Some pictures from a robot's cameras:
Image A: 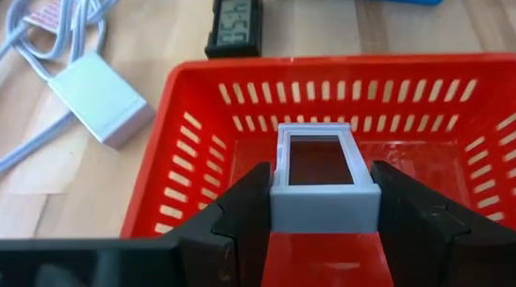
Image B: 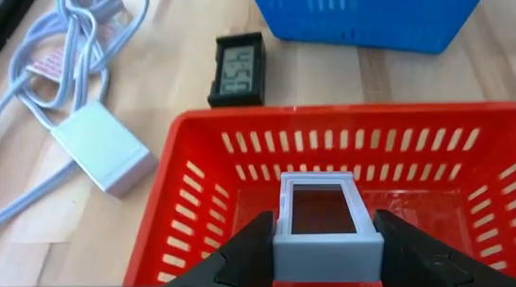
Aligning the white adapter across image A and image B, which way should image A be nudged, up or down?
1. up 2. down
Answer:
2
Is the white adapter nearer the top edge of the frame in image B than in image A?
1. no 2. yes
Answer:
1
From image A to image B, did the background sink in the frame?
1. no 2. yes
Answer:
2
